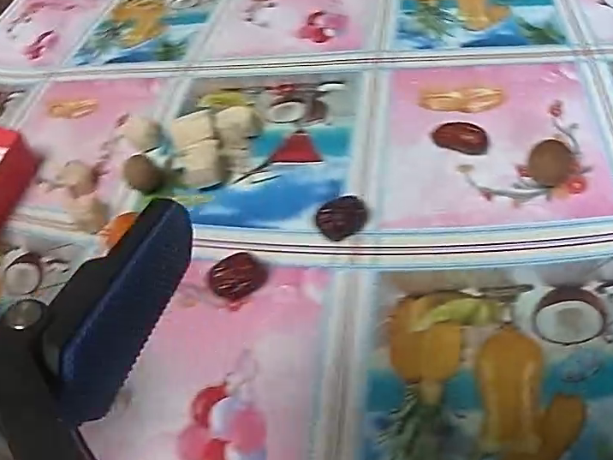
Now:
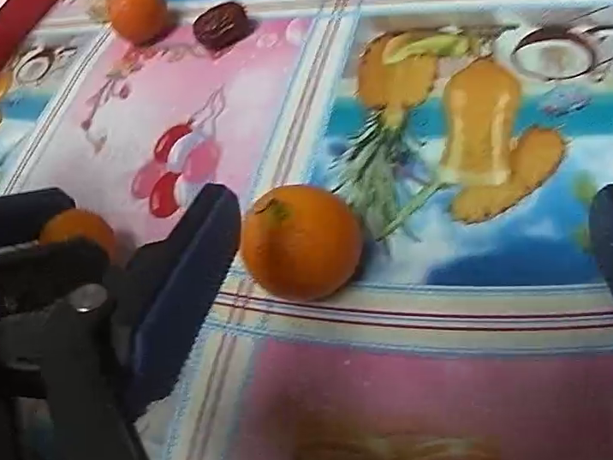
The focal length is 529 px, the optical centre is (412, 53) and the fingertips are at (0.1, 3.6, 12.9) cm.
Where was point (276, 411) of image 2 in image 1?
out of view
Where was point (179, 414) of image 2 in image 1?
out of view
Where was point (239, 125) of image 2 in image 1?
[278, 393]
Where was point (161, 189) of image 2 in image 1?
[211, 456]
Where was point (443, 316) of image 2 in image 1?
out of view
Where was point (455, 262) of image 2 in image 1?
out of view
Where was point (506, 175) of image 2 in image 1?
[538, 442]
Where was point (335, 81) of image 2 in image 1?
[367, 351]
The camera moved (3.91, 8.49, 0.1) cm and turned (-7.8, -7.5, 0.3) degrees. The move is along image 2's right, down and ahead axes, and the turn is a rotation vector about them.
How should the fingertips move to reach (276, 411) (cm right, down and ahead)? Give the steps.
In image 1: out of view, so can't triangulate
Depth ≈ 11.5 cm
Right of the camera ≈ -3.7 cm
Down from the camera ≈ 9.6 cm
Offset = (right, down, depth) − fingertips = (-3.7, 9.6, 11.5) − (0.1, 3.6, 12.9) = (-3.8, 6.0, -1.4) cm
Between the fingers? no
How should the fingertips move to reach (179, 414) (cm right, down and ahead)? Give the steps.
In image 1: out of view, so can't triangulate
Depth ≈ 11.4 cm
Right of the camera ≈ -6.7 cm
Down from the camera ≈ 10.3 cm
Offset = (right, down, depth) − fingertips = (-6.7, 10.3, 11.4) − (0.1, 3.6, 12.9) = (-6.8, 6.7, -1.5) cm
Between the fingers? no
